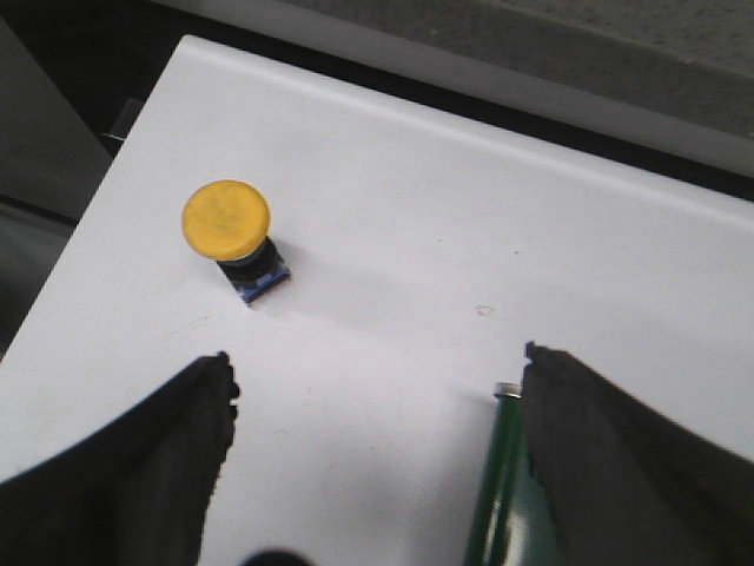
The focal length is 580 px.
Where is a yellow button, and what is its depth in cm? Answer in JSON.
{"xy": [226, 215], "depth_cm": 25.5}
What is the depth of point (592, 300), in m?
0.321
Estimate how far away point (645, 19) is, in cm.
27.2
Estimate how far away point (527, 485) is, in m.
0.221
